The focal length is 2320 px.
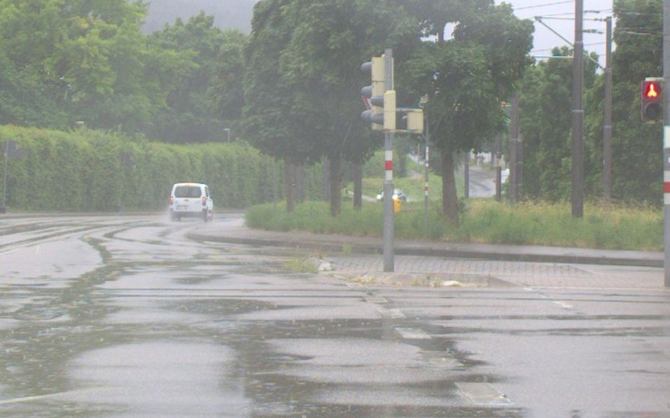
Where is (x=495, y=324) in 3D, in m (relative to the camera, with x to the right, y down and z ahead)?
(1.59, 1.14, 23.00)

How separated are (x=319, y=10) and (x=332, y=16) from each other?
22.5 inches

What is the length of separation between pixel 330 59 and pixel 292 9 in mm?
10944

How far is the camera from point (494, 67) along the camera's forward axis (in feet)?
171

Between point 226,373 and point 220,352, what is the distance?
2.25m

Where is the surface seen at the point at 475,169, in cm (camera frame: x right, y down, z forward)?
(334, -94, 5533)

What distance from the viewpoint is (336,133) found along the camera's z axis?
63924mm

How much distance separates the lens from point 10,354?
19001 millimetres

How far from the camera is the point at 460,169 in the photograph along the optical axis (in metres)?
55.3

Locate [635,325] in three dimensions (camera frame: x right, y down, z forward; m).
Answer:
(2.96, 1.13, 22.98)

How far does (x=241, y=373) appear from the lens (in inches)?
666

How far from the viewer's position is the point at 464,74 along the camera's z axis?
55.3 m

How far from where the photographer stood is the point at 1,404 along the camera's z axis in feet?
49.2

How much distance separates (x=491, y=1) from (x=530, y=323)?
3051 centimetres

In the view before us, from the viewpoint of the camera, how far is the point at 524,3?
55.6 metres

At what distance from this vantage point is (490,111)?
178 ft
